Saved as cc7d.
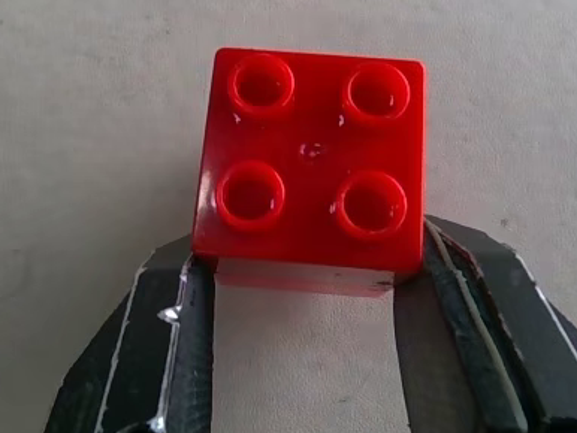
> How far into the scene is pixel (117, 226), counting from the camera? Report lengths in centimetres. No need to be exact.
About 11 cm from the camera.
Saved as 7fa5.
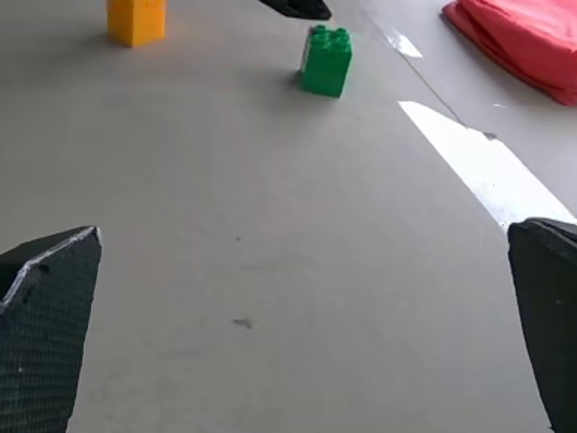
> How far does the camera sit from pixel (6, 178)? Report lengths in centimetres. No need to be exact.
Depth: 30 cm.
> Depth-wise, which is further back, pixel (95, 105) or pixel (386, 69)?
My answer is pixel (386, 69).
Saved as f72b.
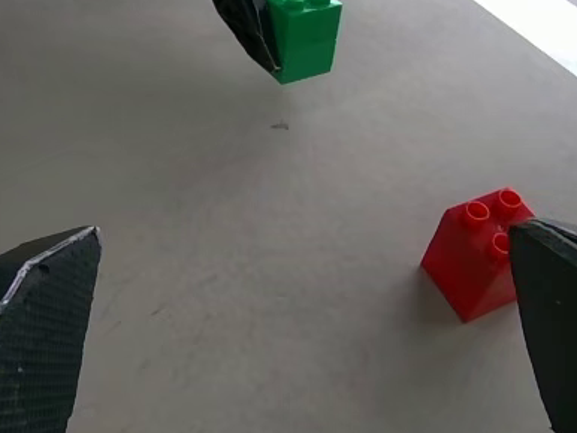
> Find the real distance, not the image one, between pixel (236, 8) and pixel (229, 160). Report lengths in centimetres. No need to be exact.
Approximately 7 cm.
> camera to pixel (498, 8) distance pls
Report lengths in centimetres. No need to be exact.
36 cm from the camera.
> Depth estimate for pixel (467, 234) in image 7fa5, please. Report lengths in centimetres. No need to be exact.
I'd estimate 33 cm.
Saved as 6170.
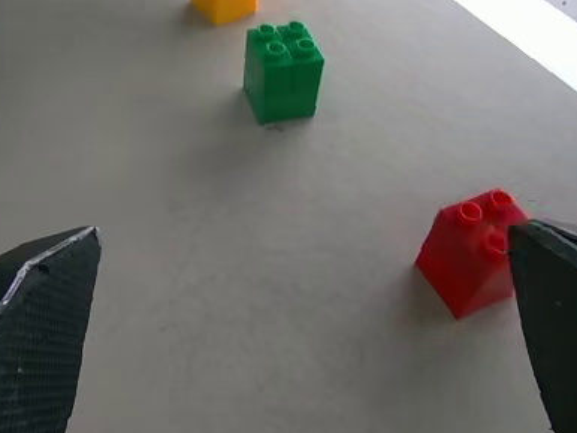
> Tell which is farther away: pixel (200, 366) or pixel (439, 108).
Pixel (439, 108) is further away.
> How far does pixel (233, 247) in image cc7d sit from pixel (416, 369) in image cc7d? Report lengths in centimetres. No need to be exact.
3 cm or so.
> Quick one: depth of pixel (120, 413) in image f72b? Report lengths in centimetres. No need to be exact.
20 cm or so.
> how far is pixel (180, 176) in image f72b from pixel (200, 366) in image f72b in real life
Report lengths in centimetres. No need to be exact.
Close to 9 cm.
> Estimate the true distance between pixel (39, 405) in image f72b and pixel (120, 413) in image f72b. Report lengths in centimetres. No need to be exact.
They're about 13 cm apart.
